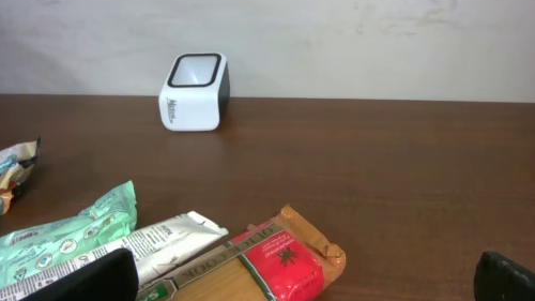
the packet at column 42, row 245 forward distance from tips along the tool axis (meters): 0.149
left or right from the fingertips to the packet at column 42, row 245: left
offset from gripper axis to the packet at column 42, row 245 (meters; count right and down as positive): [-0.217, 0.126]
